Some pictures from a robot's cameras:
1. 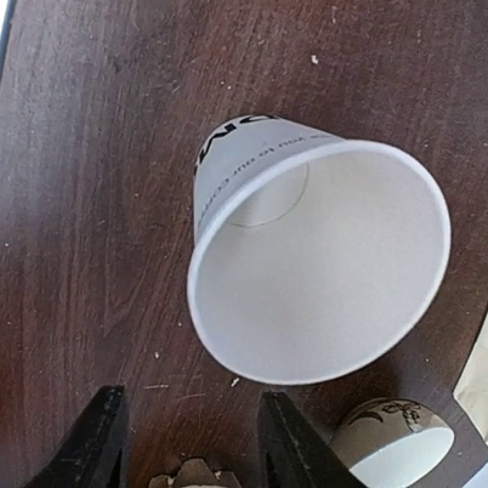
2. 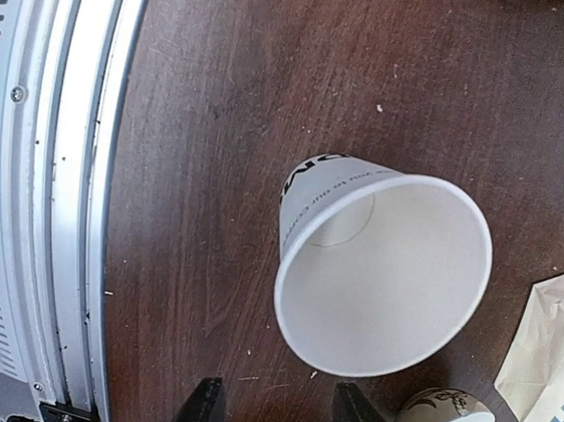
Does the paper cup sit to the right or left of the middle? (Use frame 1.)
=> Right.
